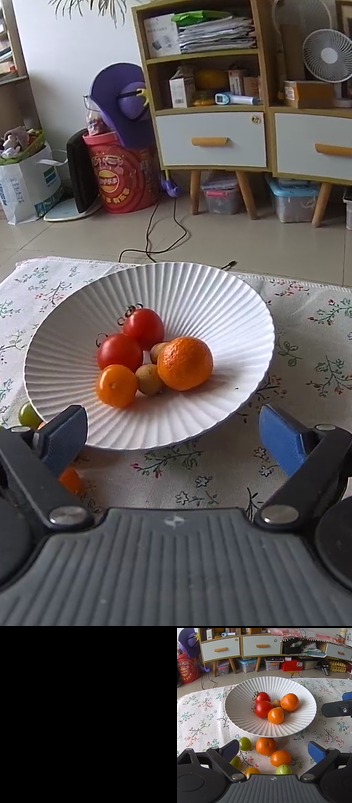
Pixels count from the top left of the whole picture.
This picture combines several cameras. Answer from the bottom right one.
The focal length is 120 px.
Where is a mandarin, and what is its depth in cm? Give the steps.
Position in the image: (266, 746)
Edge pixels: (255, 745), (276, 747)
Apparent size = sqrt((276 - 255)^2 + (747 - 745)^2) = 21 px
True size ≈ 3.7 cm
Distance from the camera = focal length * true size / apparent size = 120 * 3.7 / 21 = 21.1 cm
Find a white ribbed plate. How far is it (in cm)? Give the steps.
Position in the image: (238, 707)
Edge pixels: (224, 703), (316, 710)
Apparent size = sqrt((316 - 224)^2 + (710 - 703)^2) = 92 px
True size ≈ 20.0 cm
Distance from the camera = focal length * true size / apparent size = 120 * 20.0 / 92 = 26.1 cm
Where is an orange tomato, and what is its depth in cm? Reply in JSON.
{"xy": [280, 758], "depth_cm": 18.7}
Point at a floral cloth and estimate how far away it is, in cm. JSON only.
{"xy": [196, 719], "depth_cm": 26.5}
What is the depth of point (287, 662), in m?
1.146
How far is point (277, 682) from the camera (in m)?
0.332
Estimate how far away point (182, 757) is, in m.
0.068
